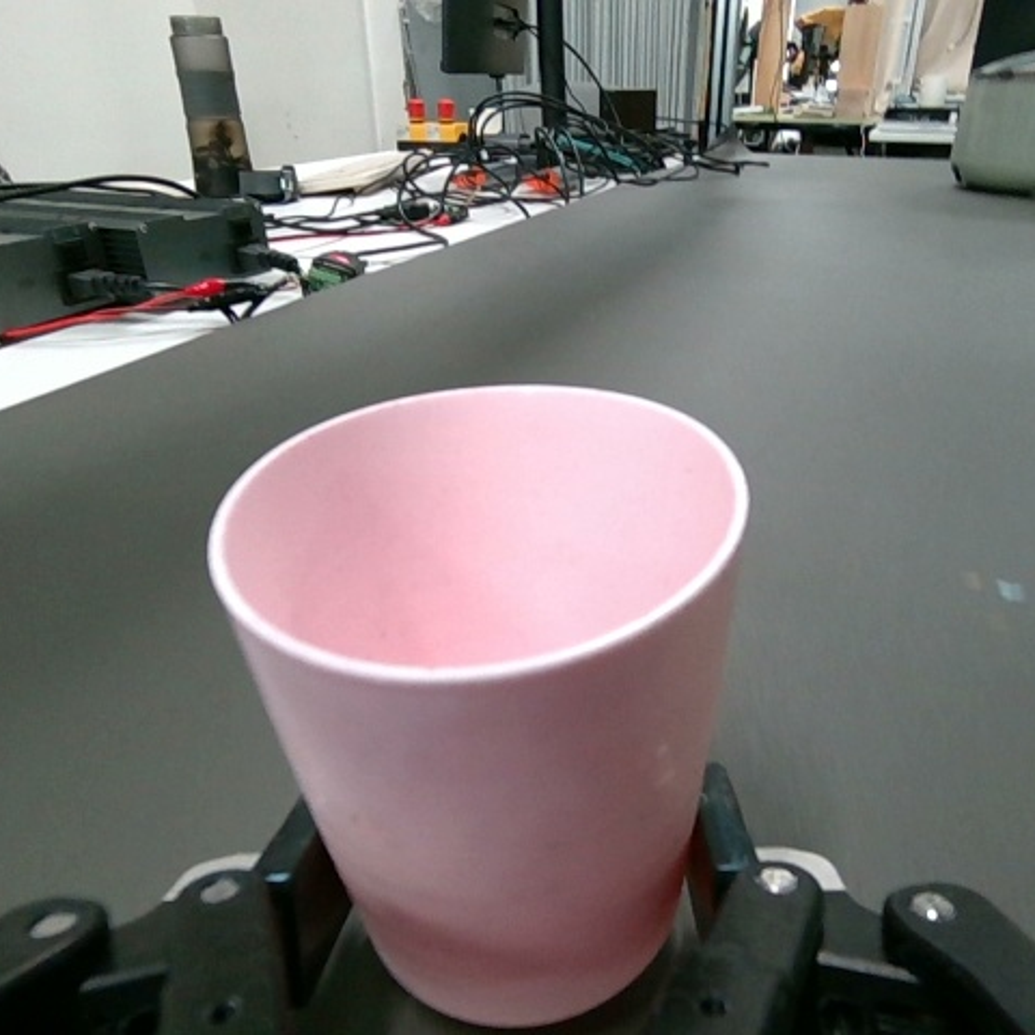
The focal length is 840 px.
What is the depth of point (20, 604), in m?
0.245
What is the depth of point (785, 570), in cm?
26.1
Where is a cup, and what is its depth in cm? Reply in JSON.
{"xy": [473, 583], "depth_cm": 15.2}
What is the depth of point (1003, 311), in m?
0.548
